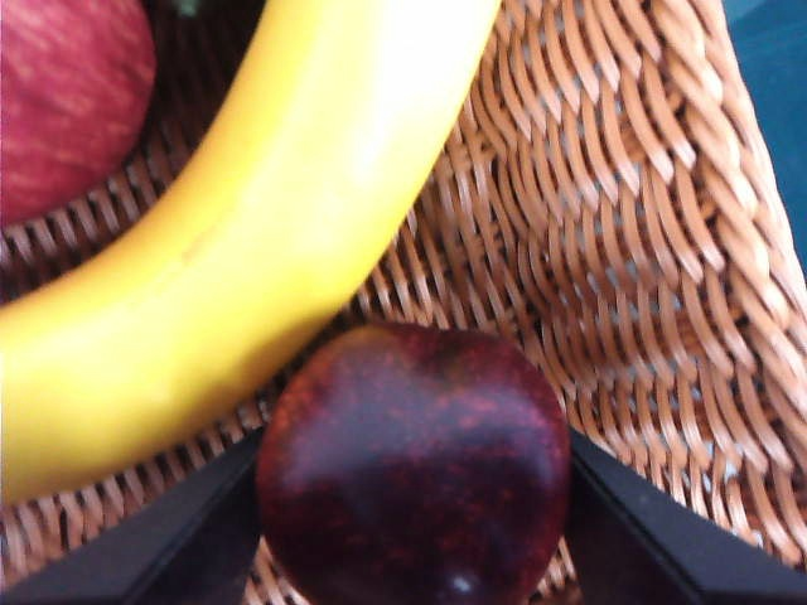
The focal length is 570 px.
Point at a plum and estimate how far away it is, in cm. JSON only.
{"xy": [414, 459], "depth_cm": 8.9}
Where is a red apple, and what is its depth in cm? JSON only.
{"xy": [63, 101], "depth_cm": 9.5}
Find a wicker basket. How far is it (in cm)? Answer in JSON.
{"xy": [631, 252], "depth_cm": 12.3}
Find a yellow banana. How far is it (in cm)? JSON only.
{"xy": [252, 226], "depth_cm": 10.4}
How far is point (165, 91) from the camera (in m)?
0.137
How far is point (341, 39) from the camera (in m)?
0.098
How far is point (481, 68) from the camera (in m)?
0.144
